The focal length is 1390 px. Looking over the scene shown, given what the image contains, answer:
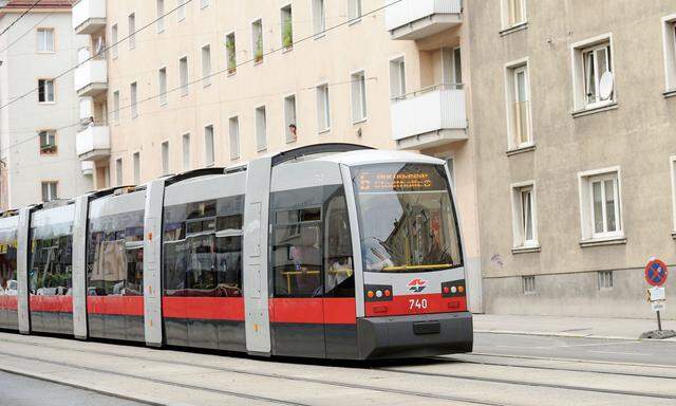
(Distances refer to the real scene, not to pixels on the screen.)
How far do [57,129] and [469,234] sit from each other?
4318 centimetres

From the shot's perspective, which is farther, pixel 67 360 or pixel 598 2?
pixel 598 2

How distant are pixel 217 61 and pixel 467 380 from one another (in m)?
37.2

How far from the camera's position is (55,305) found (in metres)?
29.9

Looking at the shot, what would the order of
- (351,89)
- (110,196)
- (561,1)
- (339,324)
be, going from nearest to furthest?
(339,324) < (110,196) < (561,1) < (351,89)

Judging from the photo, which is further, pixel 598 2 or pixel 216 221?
pixel 598 2

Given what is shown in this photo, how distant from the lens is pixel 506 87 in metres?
33.7

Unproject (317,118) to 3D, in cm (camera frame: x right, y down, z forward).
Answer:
(-64, -260, 4309)

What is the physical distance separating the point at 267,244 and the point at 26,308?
14404 mm

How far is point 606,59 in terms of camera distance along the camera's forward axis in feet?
99.6

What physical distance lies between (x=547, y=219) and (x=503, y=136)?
2785 millimetres

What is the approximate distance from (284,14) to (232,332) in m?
26.4

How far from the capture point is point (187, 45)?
5394 centimetres

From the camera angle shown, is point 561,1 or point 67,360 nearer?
point 67,360

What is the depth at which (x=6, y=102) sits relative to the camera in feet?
241

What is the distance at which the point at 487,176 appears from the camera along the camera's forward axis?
1359 inches

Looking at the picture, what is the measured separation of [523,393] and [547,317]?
18.1 metres

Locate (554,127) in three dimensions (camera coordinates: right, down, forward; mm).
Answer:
(4949, -1730, 31875)

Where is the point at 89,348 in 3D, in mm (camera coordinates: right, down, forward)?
(-4553, 2659, 25469)

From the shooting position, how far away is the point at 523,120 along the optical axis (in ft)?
109

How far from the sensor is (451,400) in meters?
13.0

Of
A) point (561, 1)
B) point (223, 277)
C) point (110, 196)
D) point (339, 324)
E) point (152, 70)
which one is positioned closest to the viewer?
point (339, 324)

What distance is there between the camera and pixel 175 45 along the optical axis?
181ft
